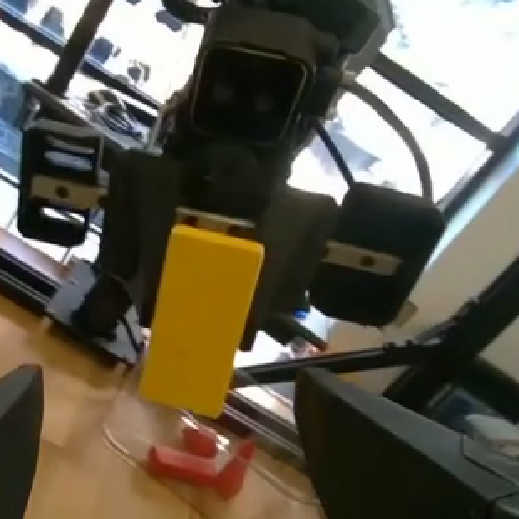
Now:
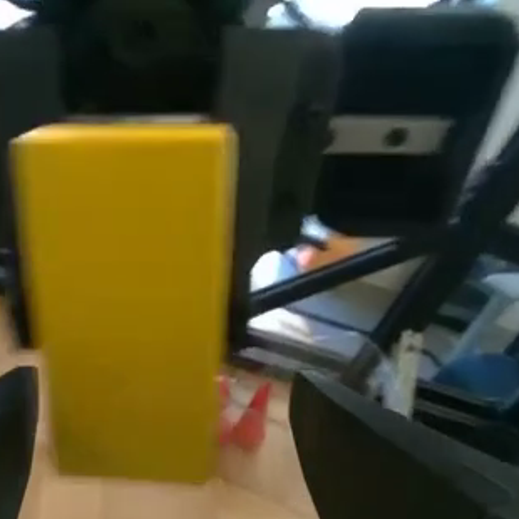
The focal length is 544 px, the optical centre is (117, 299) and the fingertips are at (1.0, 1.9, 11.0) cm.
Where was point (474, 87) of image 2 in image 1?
[415, 245]
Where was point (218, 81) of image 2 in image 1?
[265, 209]
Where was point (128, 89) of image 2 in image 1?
[213, 200]
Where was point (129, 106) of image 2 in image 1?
[212, 209]
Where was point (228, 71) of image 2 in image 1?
[271, 205]
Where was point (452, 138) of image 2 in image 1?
[401, 269]
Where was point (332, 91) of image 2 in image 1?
[330, 228]
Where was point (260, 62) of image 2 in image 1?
[290, 207]
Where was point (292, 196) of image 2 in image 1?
[295, 281]
